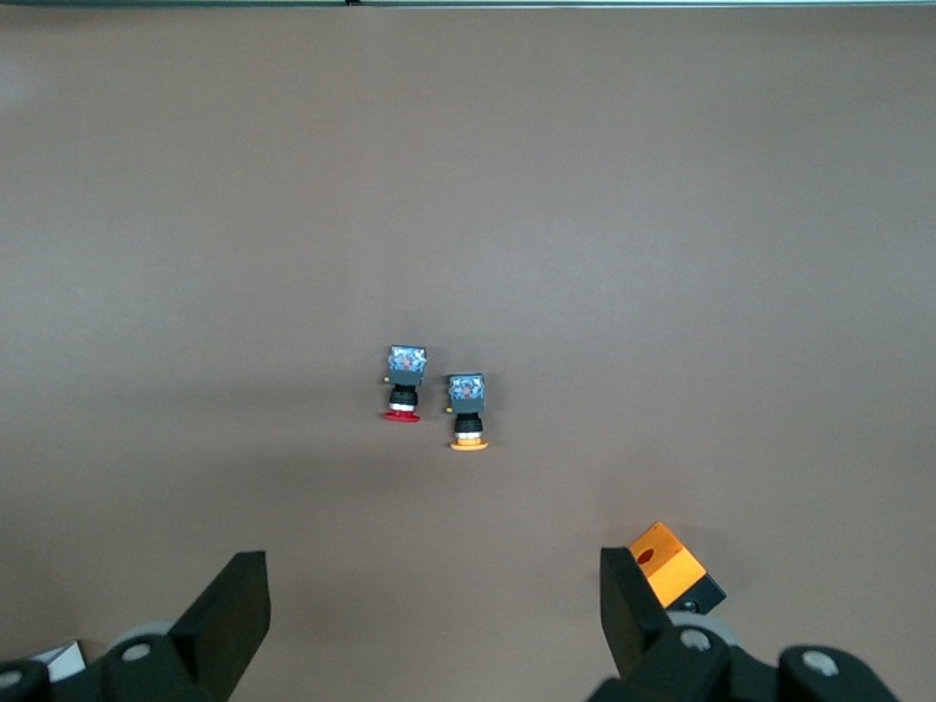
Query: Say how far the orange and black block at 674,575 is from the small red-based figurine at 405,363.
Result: ~32.9 centimeters.
